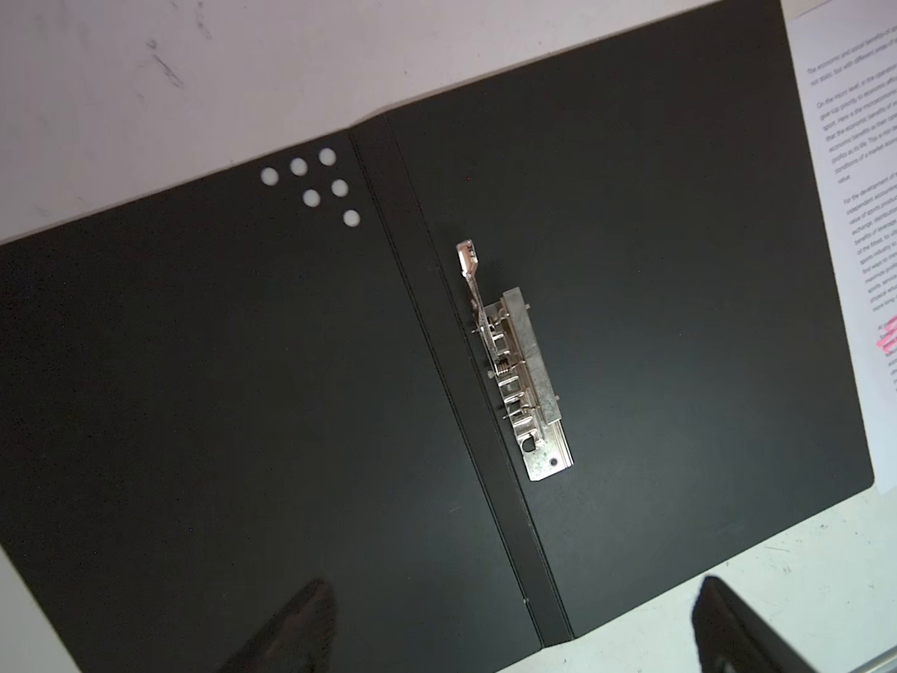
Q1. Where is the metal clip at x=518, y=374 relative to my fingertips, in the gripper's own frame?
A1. 0.4in right, 0.9in down and 6.0in forward.

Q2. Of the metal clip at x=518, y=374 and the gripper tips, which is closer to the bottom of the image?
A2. The gripper tips.

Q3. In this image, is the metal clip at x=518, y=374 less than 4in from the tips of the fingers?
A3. No.

